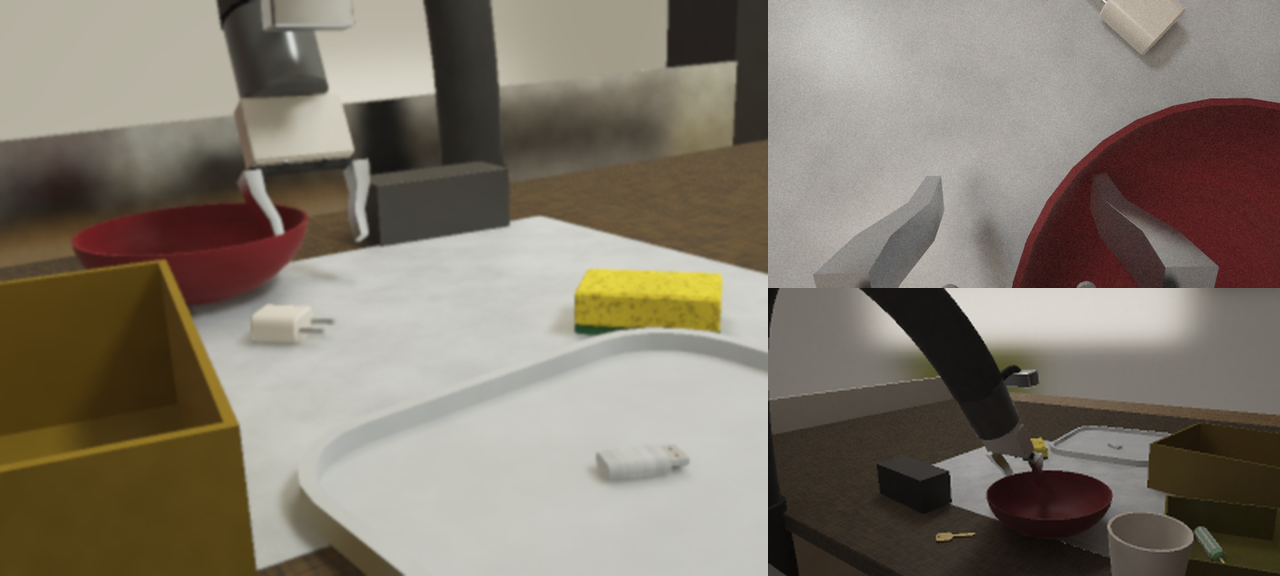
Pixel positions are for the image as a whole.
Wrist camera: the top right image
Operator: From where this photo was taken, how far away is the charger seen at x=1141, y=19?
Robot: The depth of the charger seen at x=1141, y=19 is 19.0 cm.
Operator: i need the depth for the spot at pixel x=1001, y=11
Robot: Relative to the camera, the spot at pixel x=1001, y=11 sits at a depth of 20.7 cm.
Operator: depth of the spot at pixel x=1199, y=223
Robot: From where the picture was taken, the spot at pixel x=1199, y=223 is about 19.2 cm away.
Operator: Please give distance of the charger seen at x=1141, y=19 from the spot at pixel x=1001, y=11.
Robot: The estimated distance from the spot at pixel x=1001, y=11 to the charger seen at x=1141, y=19 is 7.6 cm.
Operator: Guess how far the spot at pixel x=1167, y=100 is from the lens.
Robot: The depth of the spot at pixel x=1167, y=100 is 20.5 cm.
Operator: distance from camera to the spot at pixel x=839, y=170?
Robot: The estimated depth of the spot at pixel x=839, y=170 from the camera is 19.1 cm.
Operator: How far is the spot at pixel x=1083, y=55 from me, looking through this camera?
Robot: The picture puts the spot at pixel x=1083, y=55 at a depth of 20.6 cm.
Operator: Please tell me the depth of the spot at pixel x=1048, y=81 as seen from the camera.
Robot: The picture puts the spot at pixel x=1048, y=81 at a depth of 20.3 cm.
